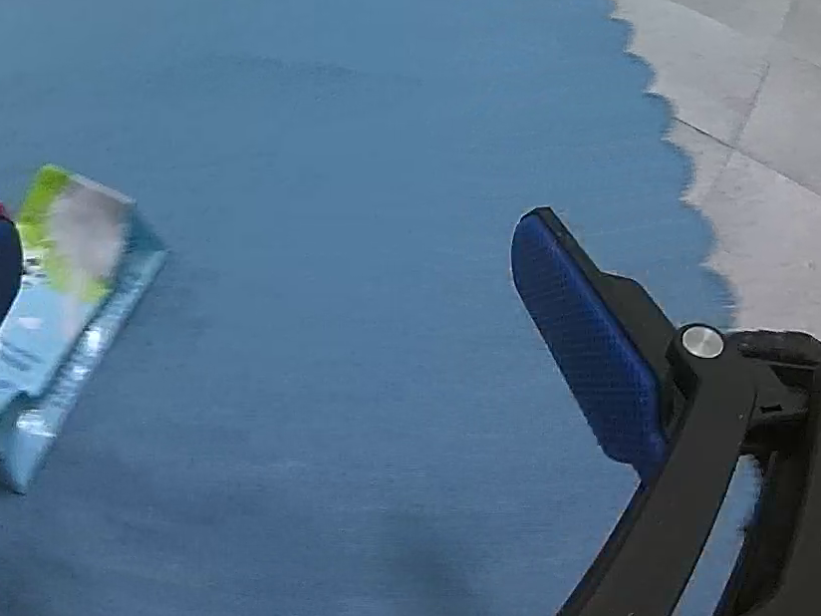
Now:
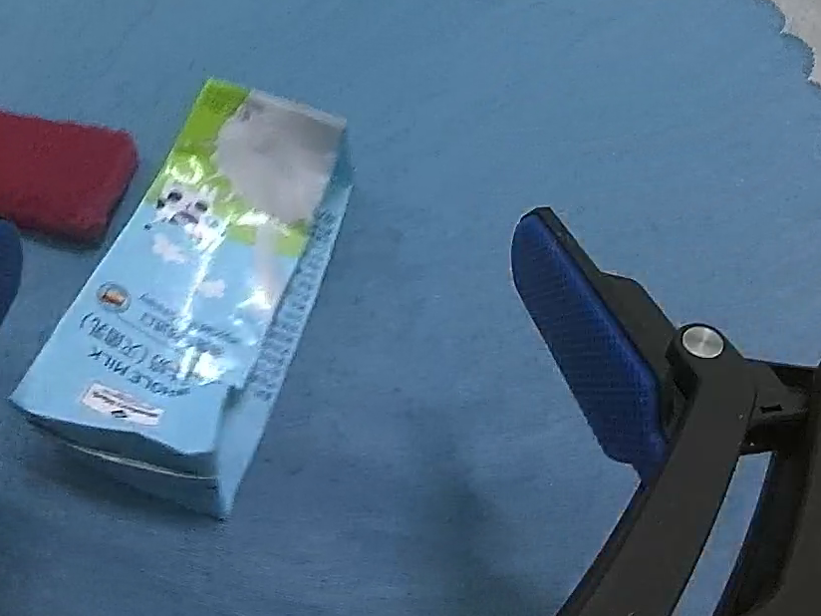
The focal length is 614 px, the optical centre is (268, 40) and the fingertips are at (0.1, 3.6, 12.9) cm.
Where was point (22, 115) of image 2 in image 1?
out of view
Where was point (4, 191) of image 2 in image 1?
out of view
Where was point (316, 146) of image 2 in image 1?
[112, 218]
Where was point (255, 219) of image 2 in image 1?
[73, 274]
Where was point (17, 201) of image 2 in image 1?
out of view
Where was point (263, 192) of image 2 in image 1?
[80, 253]
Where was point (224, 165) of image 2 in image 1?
[54, 232]
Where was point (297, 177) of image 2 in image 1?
[102, 242]
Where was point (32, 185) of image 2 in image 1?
out of view
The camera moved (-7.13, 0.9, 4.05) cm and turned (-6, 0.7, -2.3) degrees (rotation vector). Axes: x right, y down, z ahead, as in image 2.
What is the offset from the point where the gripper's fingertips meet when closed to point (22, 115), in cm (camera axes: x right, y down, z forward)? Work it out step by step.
Same point in image 1: out of view, so can't triangulate
Estimated depth ≈ 21.3 cm
Right of the camera ≈ -9.1 cm
Down from the camera ≈ 2.8 cm
Offset = (right, down, depth) - fingertips = (-9.1, 2.8, 21.3) - (0.1, 3.6, 12.9) = (-9.2, -0.8, 8.4) cm
Would closing now pinch that exact spot? no
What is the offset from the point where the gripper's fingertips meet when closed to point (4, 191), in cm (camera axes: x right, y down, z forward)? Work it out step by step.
Same point in image 1: out of view, so can't triangulate
Estimated depth ≈ 18.2 cm
Right of the camera ≈ -8.6 cm
Down from the camera ≈ 4.9 cm
Offset = (right, down, depth) - fingertips = (-8.6, 4.9, 18.2) - (0.1, 3.6, 12.9) = (-8.7, 1.3, 5.3) cm
Would closing now pinch that exact spot? no
